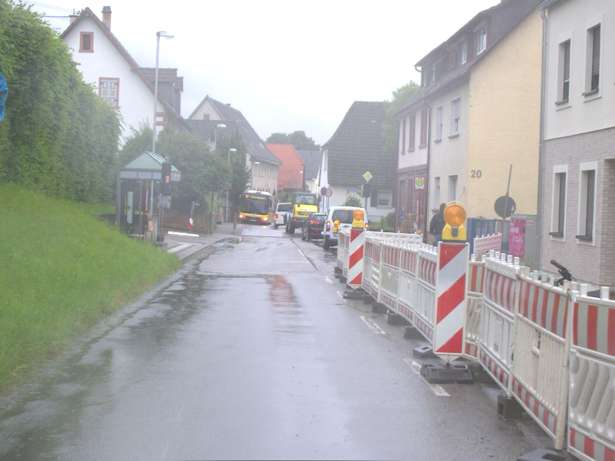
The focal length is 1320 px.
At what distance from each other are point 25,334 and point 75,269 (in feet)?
26.7

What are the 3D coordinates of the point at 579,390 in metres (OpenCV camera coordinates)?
(1.63, 0.95, 7.91)

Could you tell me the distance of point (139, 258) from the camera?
2789 cm

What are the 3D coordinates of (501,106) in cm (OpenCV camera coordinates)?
(687, -437, 4685)

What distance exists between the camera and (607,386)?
7.39 m

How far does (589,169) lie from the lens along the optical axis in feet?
89.1

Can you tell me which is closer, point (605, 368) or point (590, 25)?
point (605, 368)

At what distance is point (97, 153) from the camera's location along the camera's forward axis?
45.6 meters

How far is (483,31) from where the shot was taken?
52338 mm

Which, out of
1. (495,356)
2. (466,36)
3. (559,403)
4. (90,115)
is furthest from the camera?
(466,36)

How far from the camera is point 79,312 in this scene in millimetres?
16200

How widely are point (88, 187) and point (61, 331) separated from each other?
104ft

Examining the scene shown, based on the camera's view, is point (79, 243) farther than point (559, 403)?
Yes

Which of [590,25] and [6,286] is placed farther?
[590,25]

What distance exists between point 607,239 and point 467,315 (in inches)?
554

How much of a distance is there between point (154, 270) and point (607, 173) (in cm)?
919

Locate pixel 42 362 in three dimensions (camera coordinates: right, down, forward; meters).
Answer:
(-2.51, 1.24, 12.43)

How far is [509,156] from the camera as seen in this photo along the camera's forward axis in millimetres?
46895

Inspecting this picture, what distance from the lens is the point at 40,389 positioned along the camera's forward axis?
12.3 metres

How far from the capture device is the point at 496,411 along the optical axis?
1193 centimetres

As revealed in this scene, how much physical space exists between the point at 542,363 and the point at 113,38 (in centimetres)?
6417

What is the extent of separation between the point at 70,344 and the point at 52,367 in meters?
0.86

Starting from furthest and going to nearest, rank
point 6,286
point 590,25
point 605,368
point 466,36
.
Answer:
point 466,36
point 590,25
point 6,286
point 605,368
